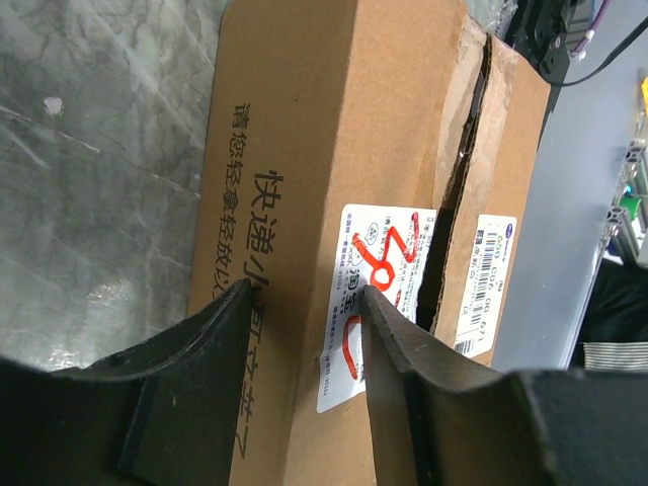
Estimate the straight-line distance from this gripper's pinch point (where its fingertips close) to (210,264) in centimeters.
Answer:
5.4

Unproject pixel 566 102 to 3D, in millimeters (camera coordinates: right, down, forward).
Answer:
(296, -173, 475)

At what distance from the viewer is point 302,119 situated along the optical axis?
0.426ft

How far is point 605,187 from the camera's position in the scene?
2.208 feet

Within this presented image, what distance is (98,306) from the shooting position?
0.558 ft

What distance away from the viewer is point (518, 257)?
1.531ft

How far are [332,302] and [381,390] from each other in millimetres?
42

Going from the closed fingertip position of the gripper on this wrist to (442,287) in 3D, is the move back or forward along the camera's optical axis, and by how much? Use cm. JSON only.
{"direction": "forward", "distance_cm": 2.4}

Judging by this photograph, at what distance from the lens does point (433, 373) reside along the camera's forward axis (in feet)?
0.232

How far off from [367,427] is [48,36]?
191mm

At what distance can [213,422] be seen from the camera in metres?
0.097

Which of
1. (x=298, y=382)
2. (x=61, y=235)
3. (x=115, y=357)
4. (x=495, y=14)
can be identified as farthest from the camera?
(x=495, y=14)

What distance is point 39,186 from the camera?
0.485ft

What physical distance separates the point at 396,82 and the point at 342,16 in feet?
0.090

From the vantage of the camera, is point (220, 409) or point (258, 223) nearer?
point (220, 409)

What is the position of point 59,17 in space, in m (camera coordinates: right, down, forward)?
(-0.095, -0.083, 0.142)

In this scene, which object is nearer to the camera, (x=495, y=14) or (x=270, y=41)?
(x=270, y=41)

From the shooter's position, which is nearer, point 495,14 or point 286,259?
point 286,259

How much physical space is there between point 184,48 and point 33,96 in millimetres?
63

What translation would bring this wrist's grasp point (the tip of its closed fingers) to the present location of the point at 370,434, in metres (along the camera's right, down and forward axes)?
(0.026, 0.062, 0.016)

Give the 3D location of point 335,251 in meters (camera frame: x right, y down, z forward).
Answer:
(0.004, 0.002, 0.130)

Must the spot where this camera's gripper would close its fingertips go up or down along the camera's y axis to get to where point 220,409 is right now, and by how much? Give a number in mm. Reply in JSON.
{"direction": "down", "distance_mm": 25}

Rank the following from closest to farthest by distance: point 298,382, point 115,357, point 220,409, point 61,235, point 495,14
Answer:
point 115,357, point 220,409, point 298,382, point 61,235, point 495,14

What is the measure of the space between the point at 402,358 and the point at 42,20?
6.51 inches

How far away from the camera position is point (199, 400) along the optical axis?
86mm

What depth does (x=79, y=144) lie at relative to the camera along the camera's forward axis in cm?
15.4

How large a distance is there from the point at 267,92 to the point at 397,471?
0.126 m
